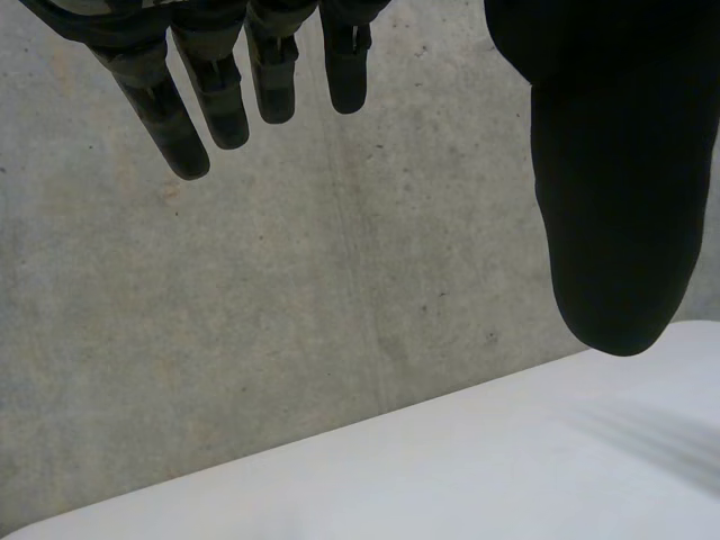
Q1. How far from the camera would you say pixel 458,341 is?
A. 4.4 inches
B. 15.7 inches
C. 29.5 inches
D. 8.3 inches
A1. C

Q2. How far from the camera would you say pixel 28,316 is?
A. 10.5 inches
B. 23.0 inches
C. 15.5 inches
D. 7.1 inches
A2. B

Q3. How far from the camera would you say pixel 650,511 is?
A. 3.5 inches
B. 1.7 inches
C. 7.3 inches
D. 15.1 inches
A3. D

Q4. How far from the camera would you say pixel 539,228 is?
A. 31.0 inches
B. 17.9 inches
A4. A

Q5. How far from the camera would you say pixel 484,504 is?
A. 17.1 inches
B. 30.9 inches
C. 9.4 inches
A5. A

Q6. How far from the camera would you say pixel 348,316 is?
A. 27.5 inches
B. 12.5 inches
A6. A

